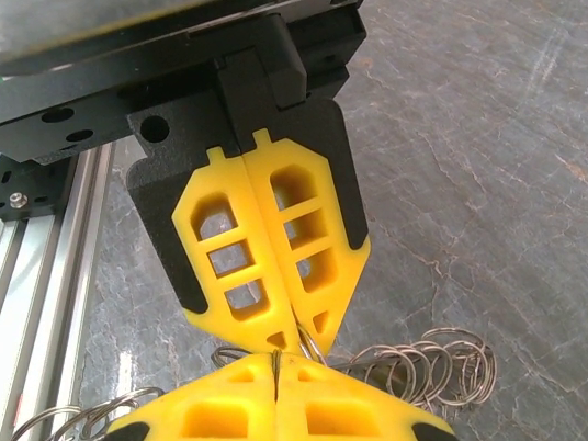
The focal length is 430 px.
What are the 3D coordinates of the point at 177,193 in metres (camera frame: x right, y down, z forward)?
(-0.027, -0.006, 0.097)

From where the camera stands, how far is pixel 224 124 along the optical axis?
0.325 ft

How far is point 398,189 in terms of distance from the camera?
0.354m

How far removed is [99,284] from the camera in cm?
30.3

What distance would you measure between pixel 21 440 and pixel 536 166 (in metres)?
0.420

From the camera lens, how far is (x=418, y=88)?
44.6 cm

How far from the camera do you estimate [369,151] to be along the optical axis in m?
0.385

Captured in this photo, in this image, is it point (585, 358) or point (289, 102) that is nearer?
point (289, 102)

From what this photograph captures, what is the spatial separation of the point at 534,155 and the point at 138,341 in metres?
0.352

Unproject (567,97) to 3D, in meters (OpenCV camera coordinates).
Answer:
(0.271, -0.122, 0.429)

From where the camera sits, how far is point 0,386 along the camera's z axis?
259 mm

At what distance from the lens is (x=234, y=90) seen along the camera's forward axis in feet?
0.314

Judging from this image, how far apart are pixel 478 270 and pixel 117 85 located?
0.912ft

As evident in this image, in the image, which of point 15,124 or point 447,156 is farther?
point 447,156

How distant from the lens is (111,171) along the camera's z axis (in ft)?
1.241

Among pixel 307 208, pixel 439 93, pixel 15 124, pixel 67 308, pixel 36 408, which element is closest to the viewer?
pixel 15 124

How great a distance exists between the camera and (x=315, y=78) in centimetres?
14.2

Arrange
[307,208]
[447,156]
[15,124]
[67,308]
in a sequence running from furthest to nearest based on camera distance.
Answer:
[447,156] > [67,308] > [307,208] > [15,124]

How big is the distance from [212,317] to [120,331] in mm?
202

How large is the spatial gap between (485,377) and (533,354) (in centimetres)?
3.7

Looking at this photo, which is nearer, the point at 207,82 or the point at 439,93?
the point at 207,82

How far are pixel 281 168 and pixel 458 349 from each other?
21.1cm

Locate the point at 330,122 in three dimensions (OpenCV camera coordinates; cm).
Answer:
(0.9, -2.4, 10.5)
